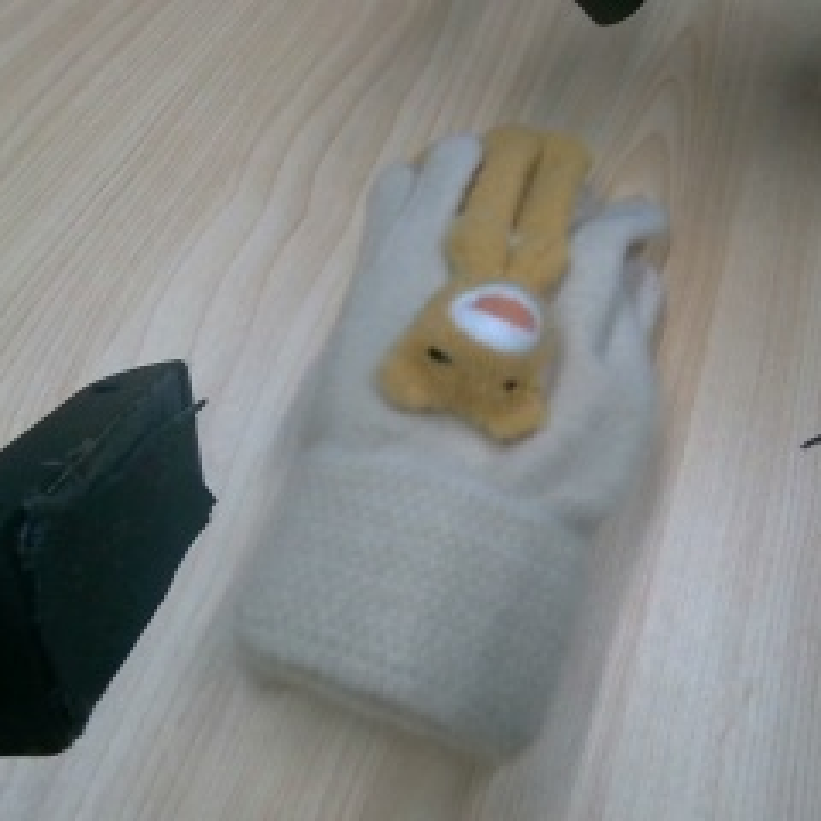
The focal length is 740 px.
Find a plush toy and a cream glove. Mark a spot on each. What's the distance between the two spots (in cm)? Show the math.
Plush toy: at (466, 364), depth: about 17.1 cm
Cream glove: at (412, 586), depth: about 15.5 cm
Difference across the image: about 4.9 cm
Depth difference = 17.1 - 15.5 = 1.6 cm
Straight-line distance = sqrt(difference across the image^2 + depth difference^2) = sqrt(4.9^2 + 1.6^2) = 5.2 cm
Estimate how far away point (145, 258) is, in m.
0.245
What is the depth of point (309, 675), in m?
0.156
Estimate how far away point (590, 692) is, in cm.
18.6
